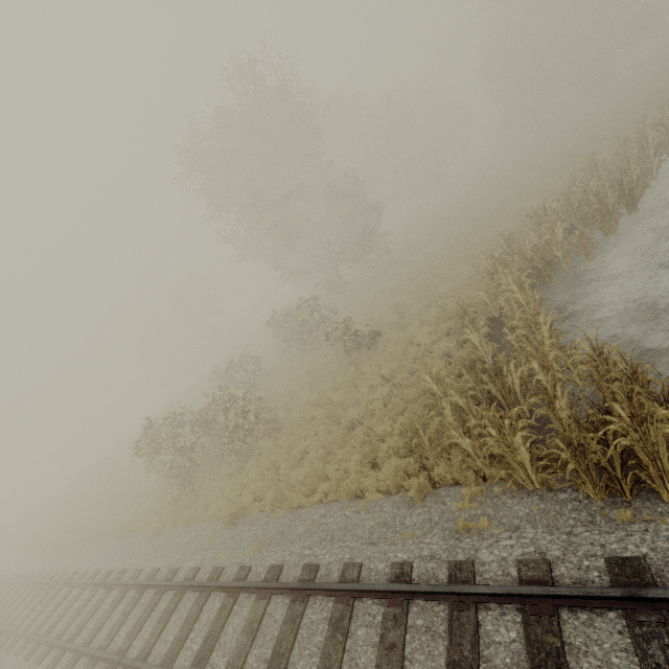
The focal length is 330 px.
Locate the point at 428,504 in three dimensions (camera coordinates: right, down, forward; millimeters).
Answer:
(1841, 3342, 6582)

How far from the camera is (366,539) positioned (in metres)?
6.69

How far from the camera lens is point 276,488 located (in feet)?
34.4

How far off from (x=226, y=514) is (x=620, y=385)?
10227 millimetres

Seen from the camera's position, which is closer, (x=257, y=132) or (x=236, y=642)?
(x=236, y=642)

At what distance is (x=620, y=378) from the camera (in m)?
5.70

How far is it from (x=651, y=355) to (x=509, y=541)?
17.6 feet

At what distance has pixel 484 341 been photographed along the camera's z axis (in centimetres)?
966

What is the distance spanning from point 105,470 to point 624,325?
31755mm

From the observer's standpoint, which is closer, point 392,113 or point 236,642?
point 236,642

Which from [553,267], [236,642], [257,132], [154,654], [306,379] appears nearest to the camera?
[236,642]

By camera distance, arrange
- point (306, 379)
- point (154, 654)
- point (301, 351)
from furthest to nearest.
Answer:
point (301, 351) → point (306, 379) → point (154, 654)

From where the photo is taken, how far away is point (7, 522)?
113 feet

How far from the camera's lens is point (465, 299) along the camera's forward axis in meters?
13.0

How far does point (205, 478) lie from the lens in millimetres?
14383

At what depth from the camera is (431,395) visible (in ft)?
31.6

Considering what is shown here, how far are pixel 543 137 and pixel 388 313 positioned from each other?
101ft

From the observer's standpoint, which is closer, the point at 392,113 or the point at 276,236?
the point at 276,236

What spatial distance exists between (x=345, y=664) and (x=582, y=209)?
1588 centimetres
